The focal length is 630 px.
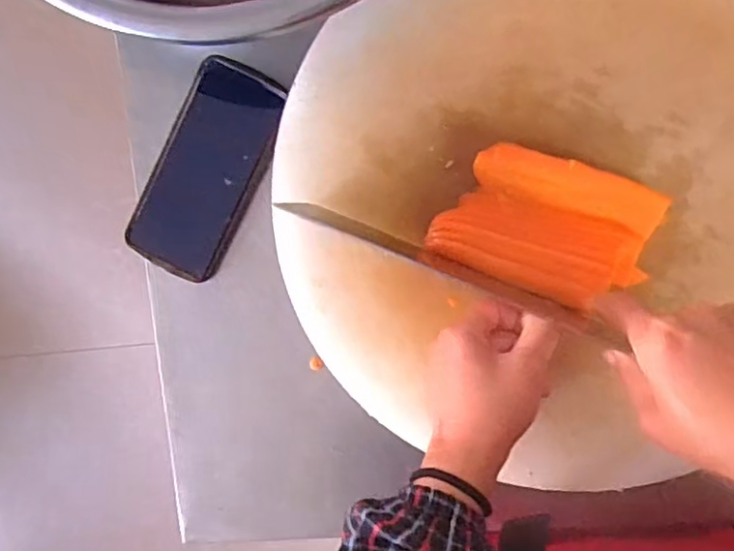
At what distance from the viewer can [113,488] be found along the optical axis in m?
1.397

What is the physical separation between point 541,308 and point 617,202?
0.085 meters

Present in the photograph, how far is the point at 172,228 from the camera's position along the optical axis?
483 millimetres

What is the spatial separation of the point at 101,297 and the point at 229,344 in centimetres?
111.3

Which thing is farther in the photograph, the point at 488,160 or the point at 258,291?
the point at 258,291

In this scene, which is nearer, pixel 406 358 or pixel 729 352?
pixel 729 352

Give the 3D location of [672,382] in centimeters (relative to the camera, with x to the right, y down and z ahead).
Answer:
(14.7, 5.1, 31.3)

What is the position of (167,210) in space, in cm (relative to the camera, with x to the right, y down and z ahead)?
(-15.6, -5.0, 48.0)

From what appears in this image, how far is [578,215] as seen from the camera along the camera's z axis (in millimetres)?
425

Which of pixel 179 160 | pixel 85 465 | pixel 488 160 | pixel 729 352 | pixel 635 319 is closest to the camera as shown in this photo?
pixel 729 352

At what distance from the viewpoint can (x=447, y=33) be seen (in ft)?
1.443

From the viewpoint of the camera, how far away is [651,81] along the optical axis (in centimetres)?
44.0

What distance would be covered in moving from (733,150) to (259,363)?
37.7 cm

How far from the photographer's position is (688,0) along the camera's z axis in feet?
1.418

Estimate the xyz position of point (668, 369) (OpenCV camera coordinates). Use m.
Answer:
(0.146, 0.046, 0.316)

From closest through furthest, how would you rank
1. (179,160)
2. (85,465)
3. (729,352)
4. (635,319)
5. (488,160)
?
(729,352) < (635,319) < (488,160) < (179,160) < (85,465)

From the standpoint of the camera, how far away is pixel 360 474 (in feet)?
1.678

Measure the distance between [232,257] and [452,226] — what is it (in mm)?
175

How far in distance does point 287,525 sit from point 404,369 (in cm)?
17.9

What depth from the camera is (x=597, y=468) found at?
0.463 metres

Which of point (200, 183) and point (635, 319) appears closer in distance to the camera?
point (635, 319)

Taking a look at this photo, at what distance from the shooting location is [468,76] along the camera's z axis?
1.457 feet

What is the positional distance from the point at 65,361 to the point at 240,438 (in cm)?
95.4
